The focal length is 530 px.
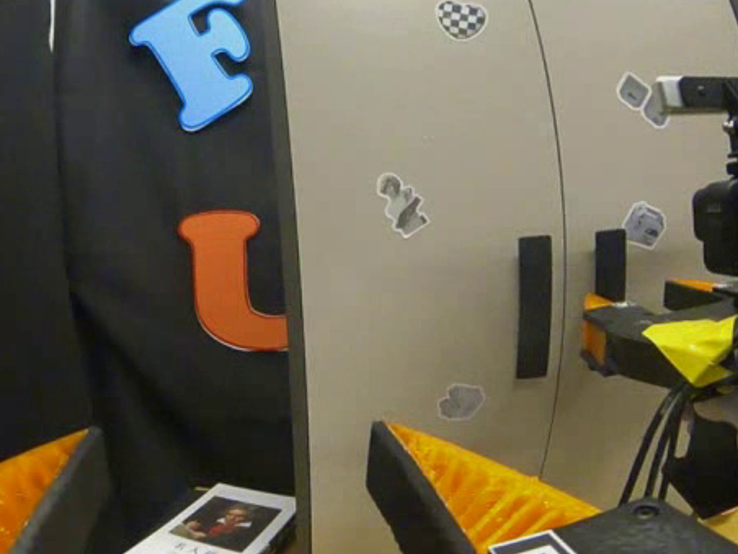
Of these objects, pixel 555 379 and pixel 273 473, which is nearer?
pixel 555 379

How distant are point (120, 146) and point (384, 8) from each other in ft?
2.379

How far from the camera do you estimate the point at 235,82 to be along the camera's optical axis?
3.105ft

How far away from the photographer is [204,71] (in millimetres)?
935

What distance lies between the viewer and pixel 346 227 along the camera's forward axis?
0.510 m

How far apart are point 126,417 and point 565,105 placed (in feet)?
3.645

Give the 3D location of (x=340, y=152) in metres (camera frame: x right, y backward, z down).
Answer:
(-0.025, -0.497, -0.137)

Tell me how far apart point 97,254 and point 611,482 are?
1035 millimetres

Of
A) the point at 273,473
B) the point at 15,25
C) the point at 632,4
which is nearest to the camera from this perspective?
the point at 632,4

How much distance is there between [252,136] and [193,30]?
0.955 ft

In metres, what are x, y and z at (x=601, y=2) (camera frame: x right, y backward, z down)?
(0.273, -0.452, -0.311)

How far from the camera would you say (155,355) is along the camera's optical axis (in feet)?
3.445

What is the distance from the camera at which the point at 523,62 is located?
1.548 feet

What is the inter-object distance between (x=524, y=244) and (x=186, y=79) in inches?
31.29

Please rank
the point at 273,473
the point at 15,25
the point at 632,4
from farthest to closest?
the point at 273,473, the point at 15,25, the point at 632,4

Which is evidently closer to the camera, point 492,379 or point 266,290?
point 492,379

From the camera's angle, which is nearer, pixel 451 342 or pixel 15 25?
pixel 451 342

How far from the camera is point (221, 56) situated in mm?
932

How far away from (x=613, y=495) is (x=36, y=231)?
3.576 feet

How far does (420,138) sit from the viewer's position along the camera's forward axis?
49.2 cm

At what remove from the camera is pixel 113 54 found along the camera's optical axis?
91.2 cm

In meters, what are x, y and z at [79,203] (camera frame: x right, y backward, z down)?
(-0.604, -0.964, -0.166)

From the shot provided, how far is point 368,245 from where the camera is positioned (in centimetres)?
51.3
